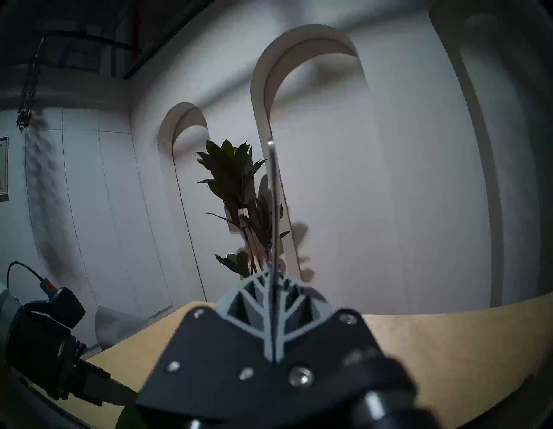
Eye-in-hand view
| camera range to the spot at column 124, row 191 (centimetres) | 220 |
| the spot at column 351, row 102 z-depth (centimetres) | 136 |
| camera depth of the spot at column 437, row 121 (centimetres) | 99 |
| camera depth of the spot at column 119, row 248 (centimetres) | 205 |
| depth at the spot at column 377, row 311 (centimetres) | 147 |
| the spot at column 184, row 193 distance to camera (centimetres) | 233 |
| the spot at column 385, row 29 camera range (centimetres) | 102 |
